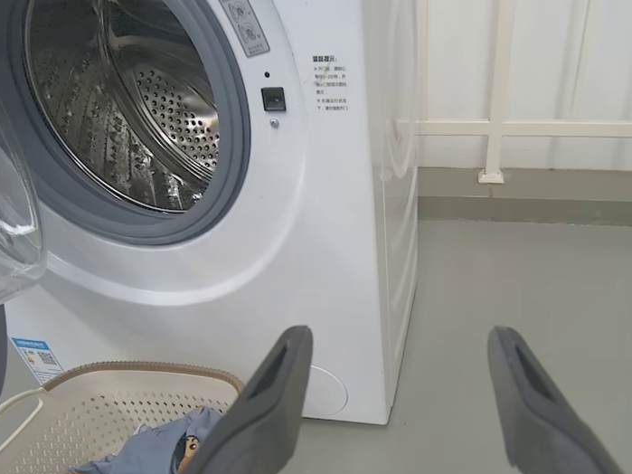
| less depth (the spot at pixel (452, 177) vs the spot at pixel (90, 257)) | spot at pixel (90, 257) |
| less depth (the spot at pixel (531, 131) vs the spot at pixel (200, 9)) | spot at pixel (200, 9) |
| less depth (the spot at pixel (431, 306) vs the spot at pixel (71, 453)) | spot at pixel (71, 453) |
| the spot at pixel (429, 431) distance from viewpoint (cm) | 60 |
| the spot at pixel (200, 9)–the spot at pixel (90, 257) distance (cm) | 34 |
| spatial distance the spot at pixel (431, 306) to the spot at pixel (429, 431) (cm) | 30 |
